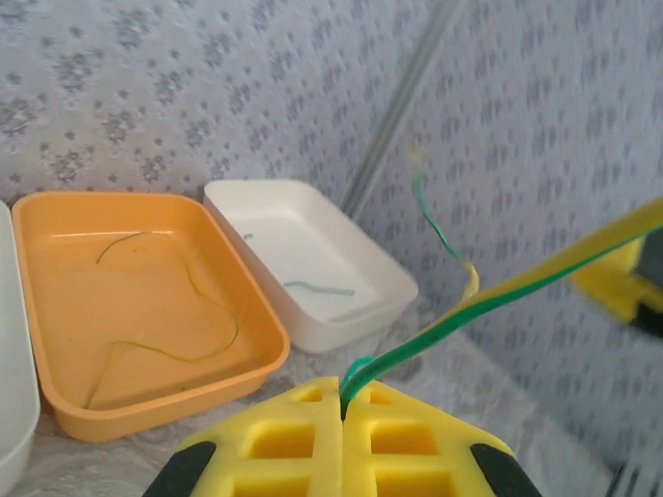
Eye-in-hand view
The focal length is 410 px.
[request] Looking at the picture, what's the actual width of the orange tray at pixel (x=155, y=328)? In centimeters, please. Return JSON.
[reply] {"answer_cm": 25}
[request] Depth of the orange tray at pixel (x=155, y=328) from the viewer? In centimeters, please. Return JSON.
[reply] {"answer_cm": 51}
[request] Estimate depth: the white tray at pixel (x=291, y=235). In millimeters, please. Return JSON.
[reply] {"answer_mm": 812}
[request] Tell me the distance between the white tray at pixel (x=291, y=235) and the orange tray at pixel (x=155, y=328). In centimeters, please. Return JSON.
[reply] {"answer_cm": 36}
